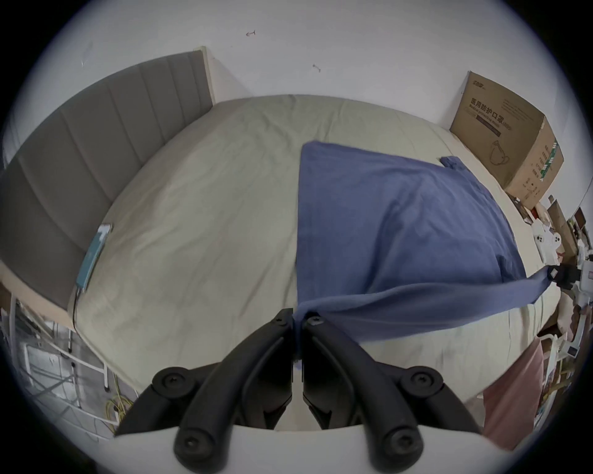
Q: Depth to the surface at (376, 140), please.
a: 0.42 m
b: 0.05 m
c: 0.20 m
d: 0.10 m
A: a
Q: In terms of distance from the camera, does the surface at (250, 276) exceed the surface at (217, 128)?
a: No
b: Yes
A: a
Q: Depth of the surface at (195, 104) from the viewer?
a: 0.57 m
b: 1.10 m
A: a
